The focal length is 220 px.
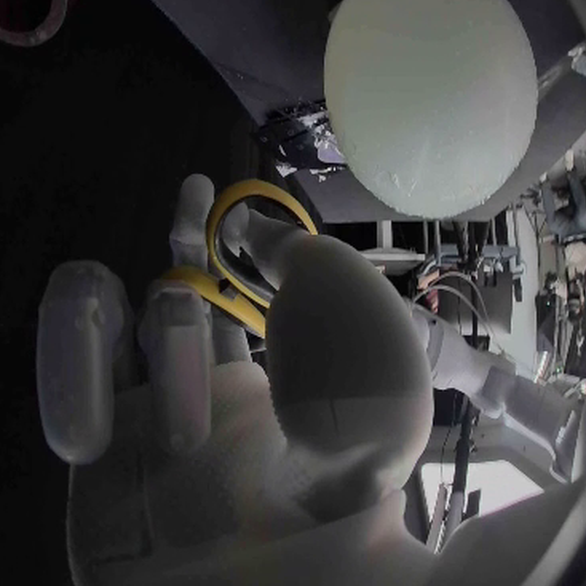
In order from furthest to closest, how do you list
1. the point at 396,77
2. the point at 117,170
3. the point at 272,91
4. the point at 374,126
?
the point at 117,170 → the point at 272,91 → the point at 374,126 → the point at 396,77

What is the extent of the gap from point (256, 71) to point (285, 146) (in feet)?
0.404

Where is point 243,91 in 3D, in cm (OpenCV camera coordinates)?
(-5.7, -20.9, 22.4)

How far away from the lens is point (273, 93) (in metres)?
0.226

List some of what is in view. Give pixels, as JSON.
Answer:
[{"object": "balloon", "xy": [428, 87]}]

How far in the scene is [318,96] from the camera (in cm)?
22.8

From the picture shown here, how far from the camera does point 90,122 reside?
21.3cm

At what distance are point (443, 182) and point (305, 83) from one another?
0.640 feet

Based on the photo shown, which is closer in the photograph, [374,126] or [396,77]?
[396,77]

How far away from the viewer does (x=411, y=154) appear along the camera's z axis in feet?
0.349

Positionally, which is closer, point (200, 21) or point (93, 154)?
point (200, 21)

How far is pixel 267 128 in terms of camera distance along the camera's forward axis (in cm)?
27.9

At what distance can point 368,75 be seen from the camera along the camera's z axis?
0.305 ft

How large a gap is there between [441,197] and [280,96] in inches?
8.68

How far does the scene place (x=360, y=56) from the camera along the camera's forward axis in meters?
0.090

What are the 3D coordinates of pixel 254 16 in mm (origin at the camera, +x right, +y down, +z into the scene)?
(-25, -209, 133)

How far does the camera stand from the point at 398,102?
9.2 cm

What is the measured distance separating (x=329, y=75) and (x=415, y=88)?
0.058 m
